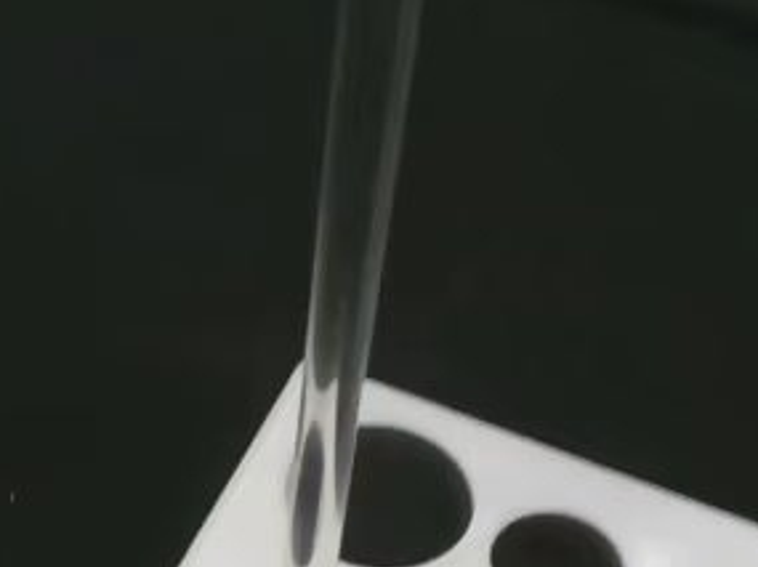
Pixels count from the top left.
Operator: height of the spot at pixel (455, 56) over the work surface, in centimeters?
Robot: 0.0 centimeters
